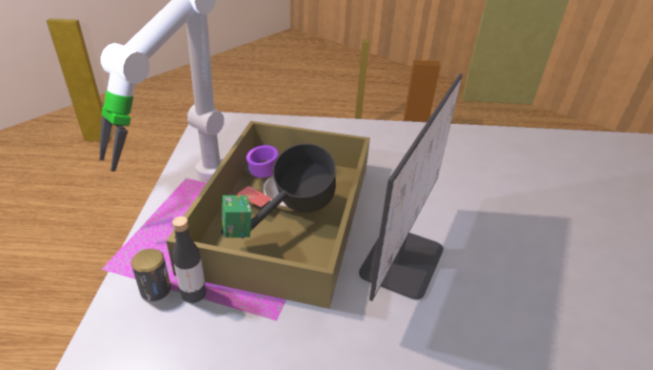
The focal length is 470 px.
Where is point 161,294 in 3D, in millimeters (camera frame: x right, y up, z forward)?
(-389, -256, 1075)

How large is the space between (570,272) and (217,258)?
89.7 centimetres

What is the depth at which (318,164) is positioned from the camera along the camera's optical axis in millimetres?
1372

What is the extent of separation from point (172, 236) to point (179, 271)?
103 mm

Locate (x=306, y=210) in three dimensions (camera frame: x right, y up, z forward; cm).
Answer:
(-5.7, -6.9, 128.5)

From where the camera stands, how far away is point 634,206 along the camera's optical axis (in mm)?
1473

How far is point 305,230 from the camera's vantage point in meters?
1.307

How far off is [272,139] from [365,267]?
0.586 metres

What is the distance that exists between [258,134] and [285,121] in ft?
0.860

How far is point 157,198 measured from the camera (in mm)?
1392

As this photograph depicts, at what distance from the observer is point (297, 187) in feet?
4.388

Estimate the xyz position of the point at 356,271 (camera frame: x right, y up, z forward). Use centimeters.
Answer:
(7.6, -22.0, 119.7)

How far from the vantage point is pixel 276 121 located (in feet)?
5.915

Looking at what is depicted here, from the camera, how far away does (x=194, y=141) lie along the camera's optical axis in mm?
1662

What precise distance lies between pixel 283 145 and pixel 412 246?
566 millimetres

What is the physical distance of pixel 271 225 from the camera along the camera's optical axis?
1.316 metres

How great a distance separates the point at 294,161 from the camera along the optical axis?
4.450ft

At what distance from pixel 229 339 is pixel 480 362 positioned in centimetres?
54.0
